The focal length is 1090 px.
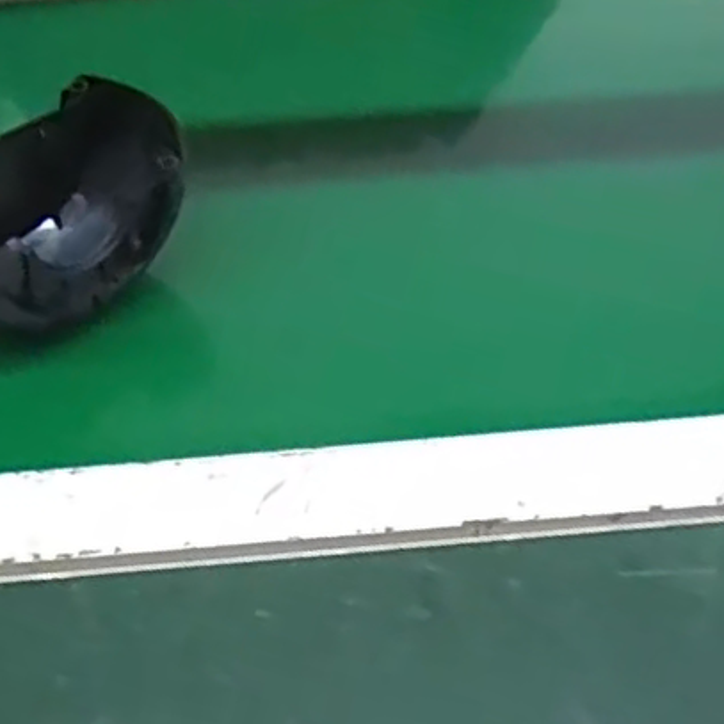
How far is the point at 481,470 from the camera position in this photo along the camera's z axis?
39.8 cm

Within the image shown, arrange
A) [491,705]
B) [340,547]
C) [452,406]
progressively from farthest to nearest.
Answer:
[452,406] → [340,547] → [491,705]

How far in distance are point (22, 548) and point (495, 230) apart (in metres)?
0.314

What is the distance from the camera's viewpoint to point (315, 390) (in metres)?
0.580

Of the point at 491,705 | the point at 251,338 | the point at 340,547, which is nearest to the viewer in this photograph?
the point at 491,705

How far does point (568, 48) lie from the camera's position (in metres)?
0.847

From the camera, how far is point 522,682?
0.345m

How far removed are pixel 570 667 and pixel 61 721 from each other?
15.4cm

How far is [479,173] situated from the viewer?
0.576m

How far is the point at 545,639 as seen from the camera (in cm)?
35.5

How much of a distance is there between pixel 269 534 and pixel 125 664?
6.4cm

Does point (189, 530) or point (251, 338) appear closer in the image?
point (189, 530)

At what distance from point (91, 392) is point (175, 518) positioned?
14.6cm

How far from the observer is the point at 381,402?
0.598 metres

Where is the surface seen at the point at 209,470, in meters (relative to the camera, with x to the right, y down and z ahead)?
(-0.056, 0.039, 0.403)

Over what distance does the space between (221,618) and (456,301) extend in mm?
279

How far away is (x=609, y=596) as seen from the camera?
1.197ft

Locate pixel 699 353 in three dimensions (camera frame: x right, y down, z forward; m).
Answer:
(0.184, -0.006, 0.607)

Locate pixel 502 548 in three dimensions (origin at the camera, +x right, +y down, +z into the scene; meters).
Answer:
(0.047, 0.062, 0.379)

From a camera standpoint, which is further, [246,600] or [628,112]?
[628,112]

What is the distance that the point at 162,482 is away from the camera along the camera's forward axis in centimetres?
39.7

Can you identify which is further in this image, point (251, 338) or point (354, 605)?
point (251, 338)

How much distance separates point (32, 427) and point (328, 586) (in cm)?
20.9
